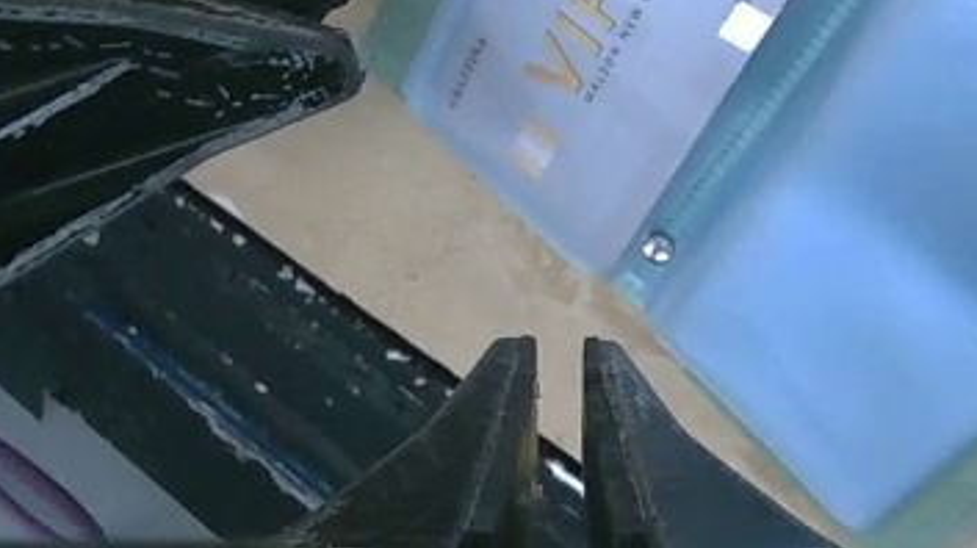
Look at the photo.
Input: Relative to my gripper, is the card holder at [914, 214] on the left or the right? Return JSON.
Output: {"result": "right"}
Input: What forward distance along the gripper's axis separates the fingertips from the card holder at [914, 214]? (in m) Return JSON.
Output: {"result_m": 0.04}
